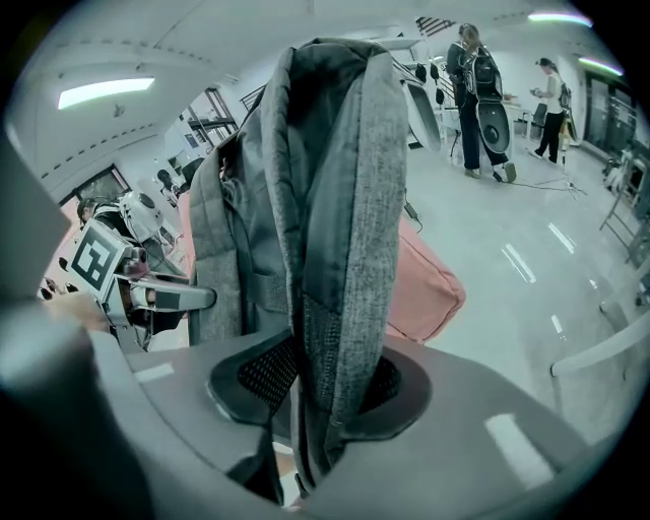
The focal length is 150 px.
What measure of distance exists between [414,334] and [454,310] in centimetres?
8.5

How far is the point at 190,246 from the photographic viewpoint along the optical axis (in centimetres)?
44.0

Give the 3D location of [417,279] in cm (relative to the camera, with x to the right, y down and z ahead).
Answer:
(15.1, 4.0, 22.2)

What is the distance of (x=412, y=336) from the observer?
9.43 inches

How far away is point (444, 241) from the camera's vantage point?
3.052ft

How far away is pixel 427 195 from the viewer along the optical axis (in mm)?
1279

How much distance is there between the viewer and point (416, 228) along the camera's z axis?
1.08 meters

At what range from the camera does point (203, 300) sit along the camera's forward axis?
15.5 cm

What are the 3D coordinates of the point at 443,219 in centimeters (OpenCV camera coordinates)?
(96.7, -28.4, 103.9)

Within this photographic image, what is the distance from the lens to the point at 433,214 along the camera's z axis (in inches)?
43.59

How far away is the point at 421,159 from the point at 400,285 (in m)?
2.43

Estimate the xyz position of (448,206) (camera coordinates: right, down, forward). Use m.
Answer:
(1.094, -0.424, 1.093)

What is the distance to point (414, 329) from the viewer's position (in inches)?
9.18

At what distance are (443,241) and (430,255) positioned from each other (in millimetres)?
993

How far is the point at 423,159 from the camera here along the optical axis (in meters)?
1.75
